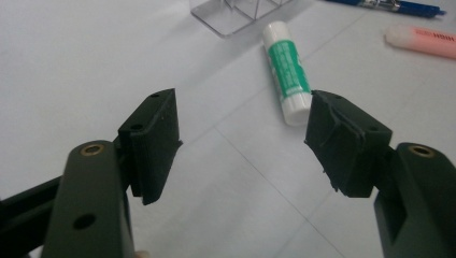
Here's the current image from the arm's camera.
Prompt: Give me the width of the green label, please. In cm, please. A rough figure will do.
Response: 2 cm

